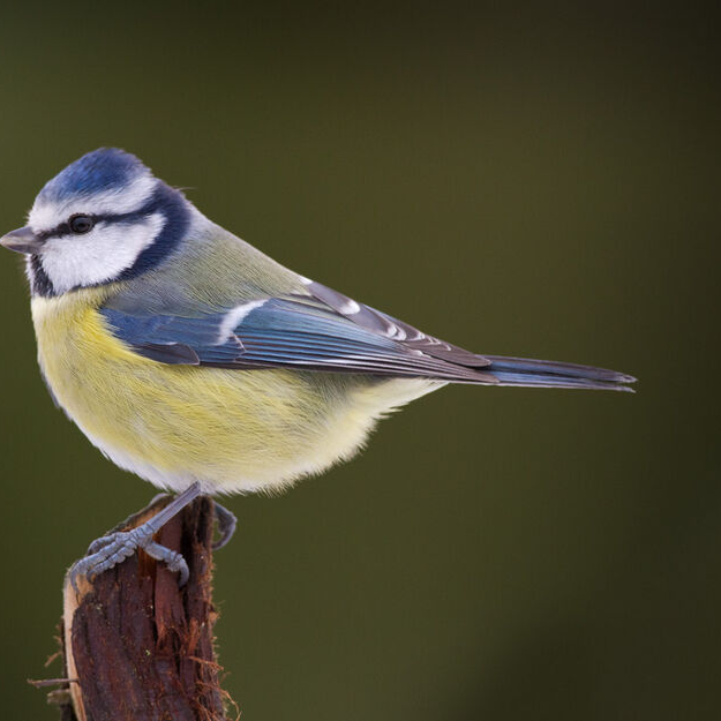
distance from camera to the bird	278 millimetres
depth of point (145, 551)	273 millimetres
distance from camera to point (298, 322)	282 millimetres
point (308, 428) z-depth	280 millimetres
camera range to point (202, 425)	274 millimetres
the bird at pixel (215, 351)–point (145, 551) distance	37 millimetres
